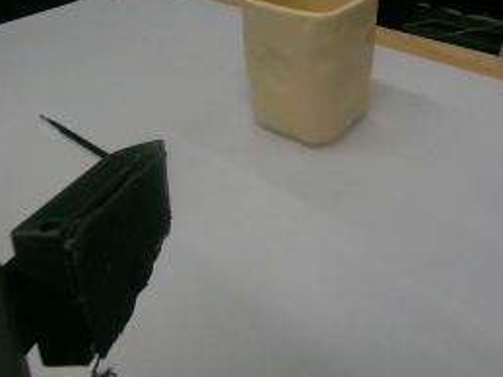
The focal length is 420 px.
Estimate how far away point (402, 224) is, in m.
0.28
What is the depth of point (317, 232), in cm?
27.1
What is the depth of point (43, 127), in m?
0.37
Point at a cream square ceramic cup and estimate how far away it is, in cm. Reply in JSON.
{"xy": [298, 49], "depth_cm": 28.7}
